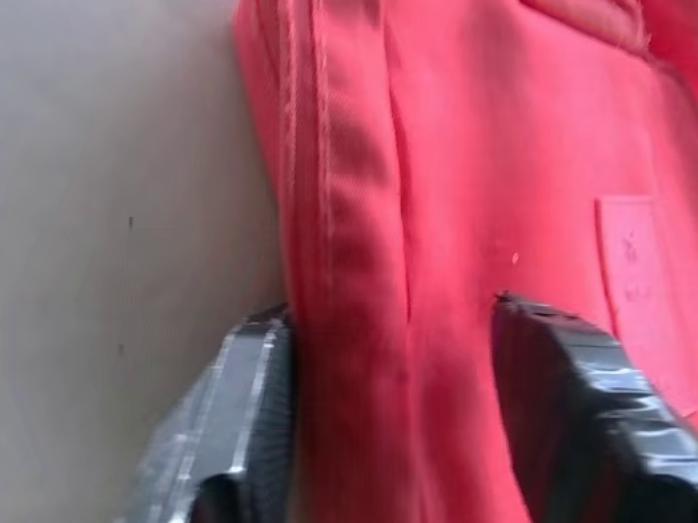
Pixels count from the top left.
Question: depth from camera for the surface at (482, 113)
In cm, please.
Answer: ~13.9 cm

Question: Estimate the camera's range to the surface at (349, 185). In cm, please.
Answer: ~9.2 cm

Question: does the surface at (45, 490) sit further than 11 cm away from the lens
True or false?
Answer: False

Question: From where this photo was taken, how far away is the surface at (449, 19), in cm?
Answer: ~14.4 cm

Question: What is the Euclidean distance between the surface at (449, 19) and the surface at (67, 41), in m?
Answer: ~0.095 m

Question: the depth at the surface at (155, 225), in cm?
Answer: ~9.8 cm

